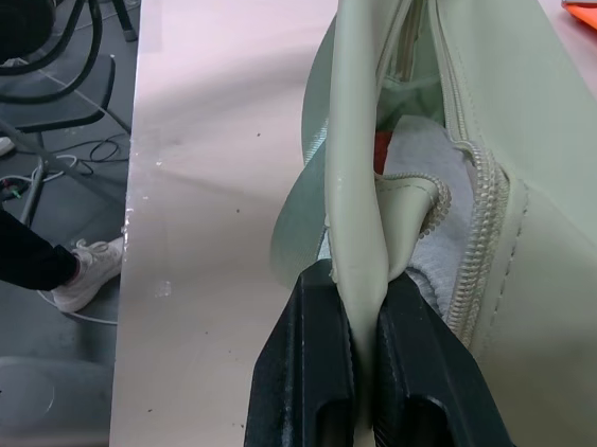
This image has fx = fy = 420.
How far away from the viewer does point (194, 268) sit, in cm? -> 27cm
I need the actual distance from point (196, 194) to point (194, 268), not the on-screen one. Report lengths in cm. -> 7cm
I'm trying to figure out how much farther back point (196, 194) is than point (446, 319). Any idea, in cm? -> 23cm
